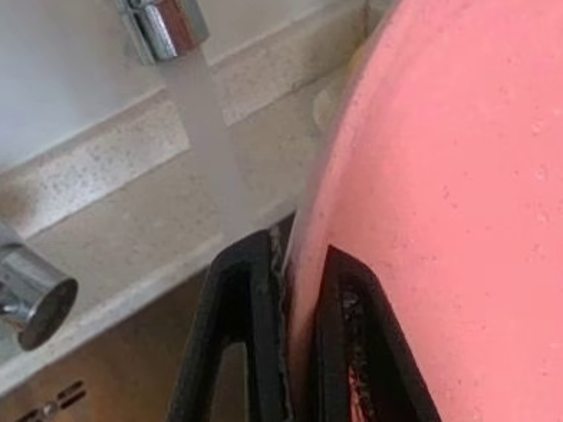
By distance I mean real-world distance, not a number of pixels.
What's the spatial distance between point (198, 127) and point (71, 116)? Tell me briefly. About 8.8 cm apart.
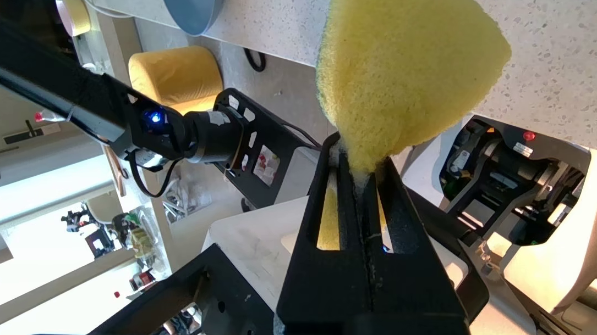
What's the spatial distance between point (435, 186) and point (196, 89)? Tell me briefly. About 173.9 cm apart.
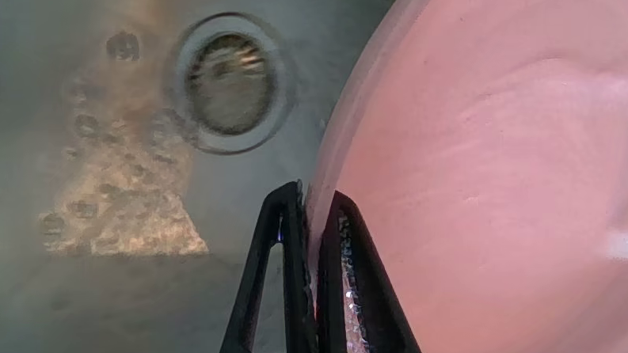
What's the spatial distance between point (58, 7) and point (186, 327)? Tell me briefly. About 27.5 cm apart.
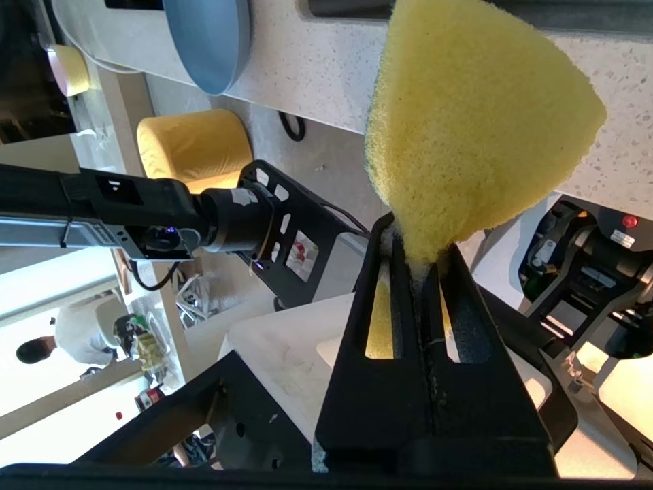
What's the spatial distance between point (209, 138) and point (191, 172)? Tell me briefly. About 21.4 cm apart.
